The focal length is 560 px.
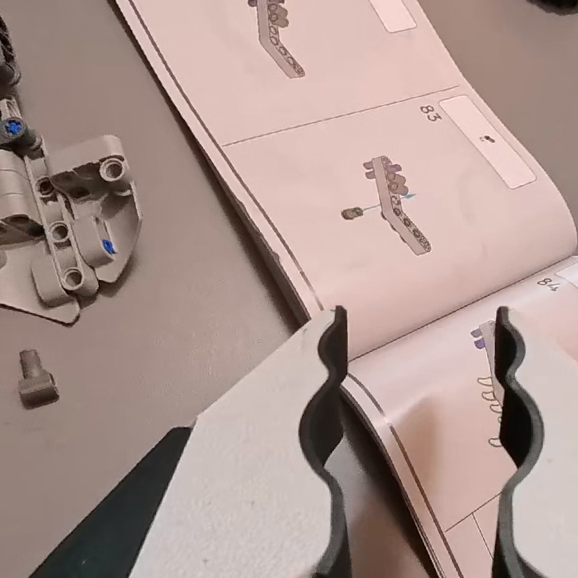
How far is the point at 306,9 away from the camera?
10.30 inches

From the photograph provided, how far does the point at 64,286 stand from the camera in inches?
7.59

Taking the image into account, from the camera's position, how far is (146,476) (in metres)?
0.087

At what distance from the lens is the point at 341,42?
0.257m

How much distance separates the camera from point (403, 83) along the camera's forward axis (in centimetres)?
25.3

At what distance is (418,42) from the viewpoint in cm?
26.5

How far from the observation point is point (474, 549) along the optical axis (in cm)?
17.4

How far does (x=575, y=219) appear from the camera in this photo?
0.789 ft
